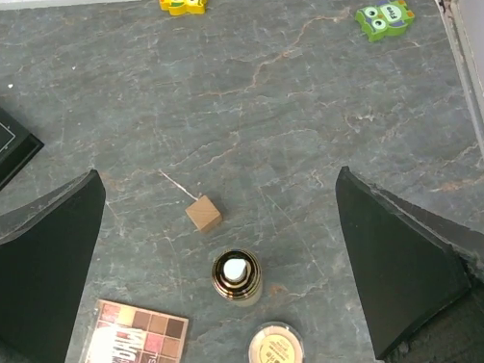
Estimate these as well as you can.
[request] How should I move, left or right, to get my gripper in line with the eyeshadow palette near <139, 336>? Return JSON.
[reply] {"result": "left"}
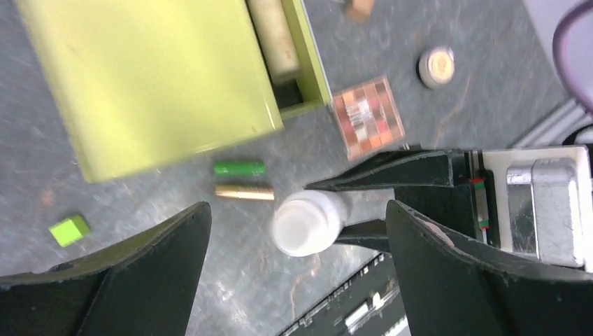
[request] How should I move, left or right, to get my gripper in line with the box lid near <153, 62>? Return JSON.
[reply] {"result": "left"}
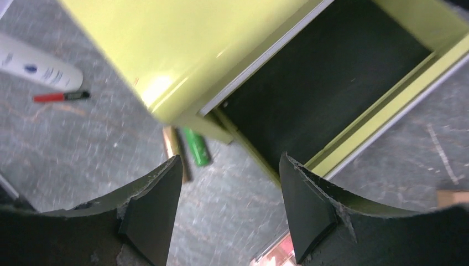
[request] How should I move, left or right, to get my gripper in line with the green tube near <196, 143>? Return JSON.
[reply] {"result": "left"}
